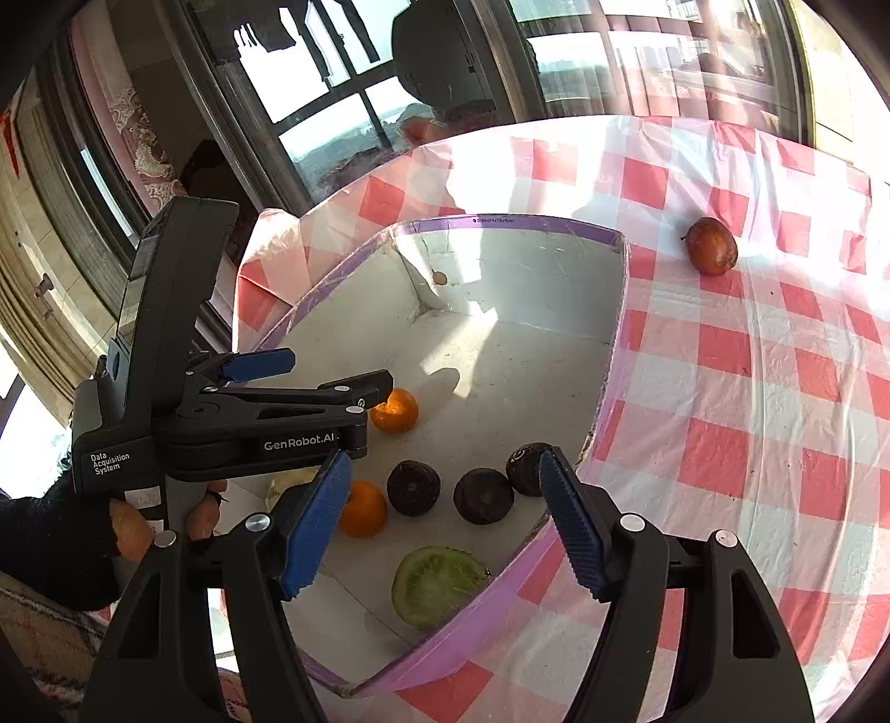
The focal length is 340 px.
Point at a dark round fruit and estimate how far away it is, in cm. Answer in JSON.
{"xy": [412, 485], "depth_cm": 23.9}
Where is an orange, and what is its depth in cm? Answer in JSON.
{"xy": [362, 518], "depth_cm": 23.0}
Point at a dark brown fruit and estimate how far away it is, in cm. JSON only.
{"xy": [712, 249], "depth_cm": 26.4}
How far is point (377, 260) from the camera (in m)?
0.34
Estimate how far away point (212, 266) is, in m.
0.10
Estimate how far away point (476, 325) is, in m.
0.37
